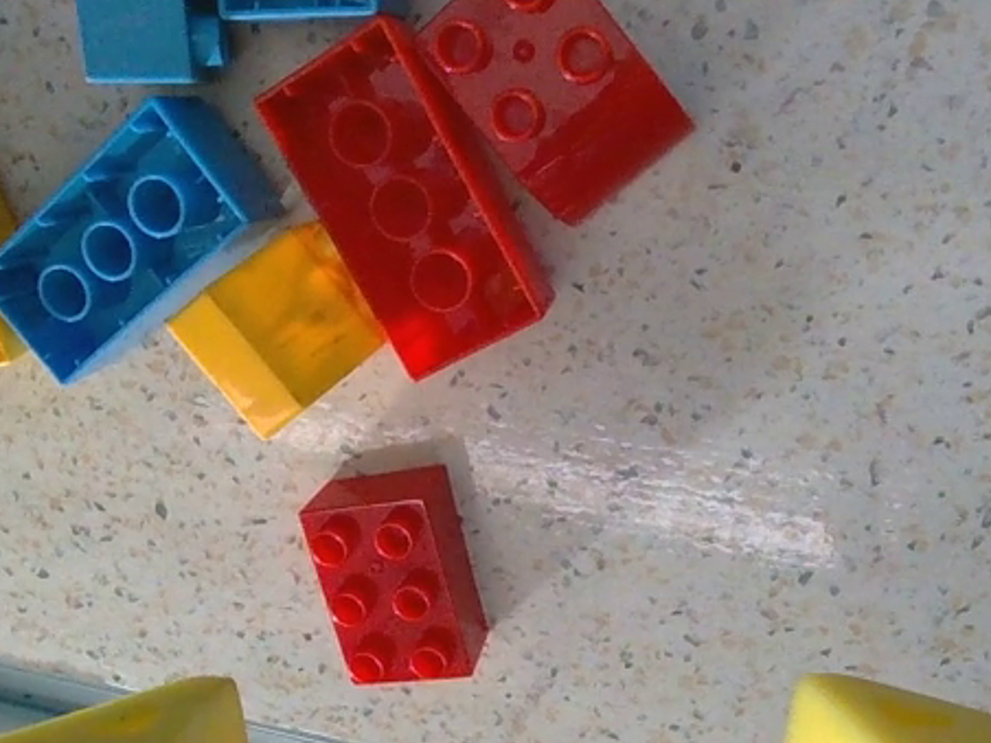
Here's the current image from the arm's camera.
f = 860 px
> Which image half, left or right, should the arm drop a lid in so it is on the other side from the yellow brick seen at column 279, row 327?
right
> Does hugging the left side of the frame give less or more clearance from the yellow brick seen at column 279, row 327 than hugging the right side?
less
